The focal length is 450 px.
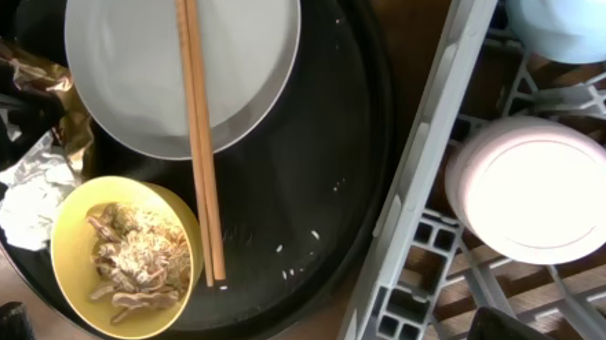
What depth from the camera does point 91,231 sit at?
0.341 metres

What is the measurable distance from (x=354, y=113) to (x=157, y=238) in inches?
6.80

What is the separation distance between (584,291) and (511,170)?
143 millimetres

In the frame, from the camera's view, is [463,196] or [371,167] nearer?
[463,196]

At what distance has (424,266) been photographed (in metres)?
0.308

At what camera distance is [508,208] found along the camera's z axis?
197mm

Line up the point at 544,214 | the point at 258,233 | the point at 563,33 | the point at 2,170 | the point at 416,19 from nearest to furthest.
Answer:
the point at 544,214
the point at 563,33
the point at 2,170
the point at 416,19
the point at 258,233

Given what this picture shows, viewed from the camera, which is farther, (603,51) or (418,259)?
(418,259)

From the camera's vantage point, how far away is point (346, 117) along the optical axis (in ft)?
1.013

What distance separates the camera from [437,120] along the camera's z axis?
0.203m

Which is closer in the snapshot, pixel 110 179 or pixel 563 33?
pixel 563 33

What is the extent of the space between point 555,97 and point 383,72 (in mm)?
92

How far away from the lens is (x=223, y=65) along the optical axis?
0.319 m

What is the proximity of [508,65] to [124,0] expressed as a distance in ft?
0.894

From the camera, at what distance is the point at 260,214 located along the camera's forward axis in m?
0.329

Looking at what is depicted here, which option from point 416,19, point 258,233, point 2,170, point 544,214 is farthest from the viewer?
point 258,233

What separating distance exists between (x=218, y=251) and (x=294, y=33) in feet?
0.502

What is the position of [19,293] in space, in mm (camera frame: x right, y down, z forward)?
(-269, 119, 394)

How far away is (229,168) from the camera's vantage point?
33.1 cm

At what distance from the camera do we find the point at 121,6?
0.330 m

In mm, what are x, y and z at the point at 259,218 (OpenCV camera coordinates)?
(-33, 35, 330)

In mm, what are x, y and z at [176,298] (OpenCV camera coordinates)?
(-94, 96, 326)

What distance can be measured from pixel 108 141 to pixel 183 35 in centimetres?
11.3
